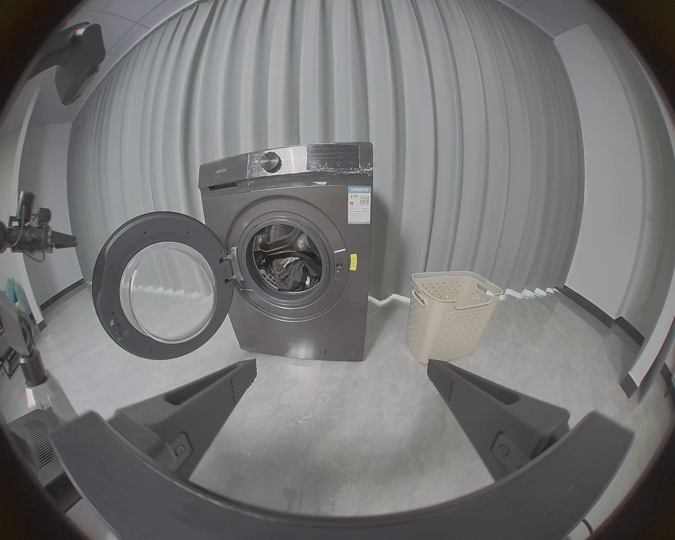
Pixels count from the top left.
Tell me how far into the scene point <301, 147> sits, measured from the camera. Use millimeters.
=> about 459 mm
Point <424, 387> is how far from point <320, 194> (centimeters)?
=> about 80.6 cm
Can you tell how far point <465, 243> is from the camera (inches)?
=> about 41.8 in
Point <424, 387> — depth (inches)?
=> about 24.1 in
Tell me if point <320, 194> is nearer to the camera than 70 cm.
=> yes
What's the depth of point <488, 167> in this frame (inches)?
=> about 33.8 in
